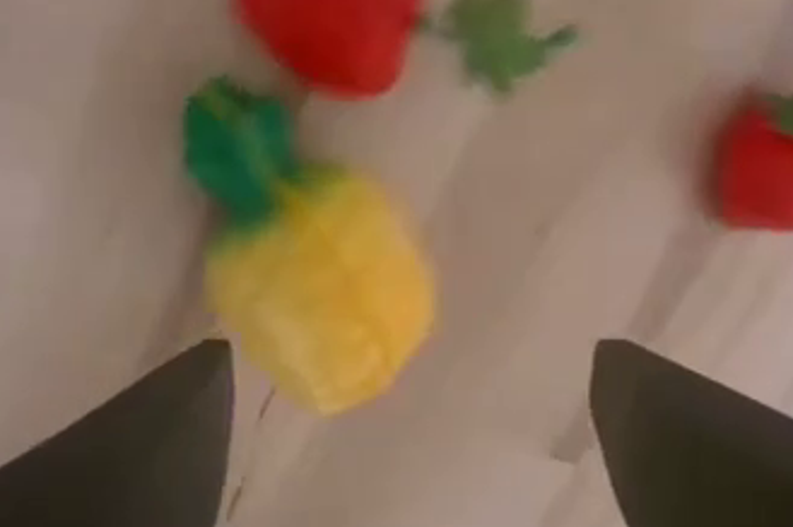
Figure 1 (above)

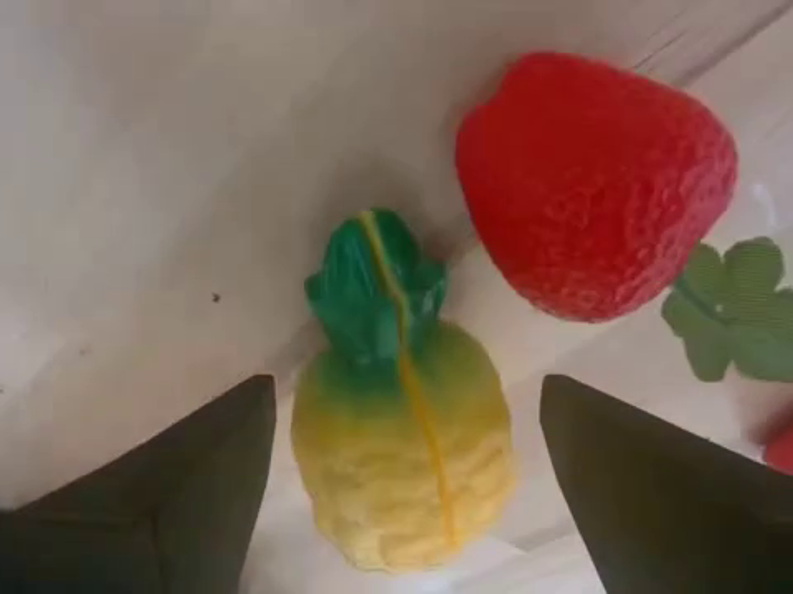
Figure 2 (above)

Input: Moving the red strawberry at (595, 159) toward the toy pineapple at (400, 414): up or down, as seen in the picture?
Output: down
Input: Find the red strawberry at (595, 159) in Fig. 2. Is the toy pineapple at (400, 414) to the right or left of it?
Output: left
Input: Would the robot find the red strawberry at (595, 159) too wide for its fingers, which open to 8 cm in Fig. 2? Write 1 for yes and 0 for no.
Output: 0
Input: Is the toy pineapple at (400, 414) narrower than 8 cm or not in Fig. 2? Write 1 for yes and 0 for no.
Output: 1
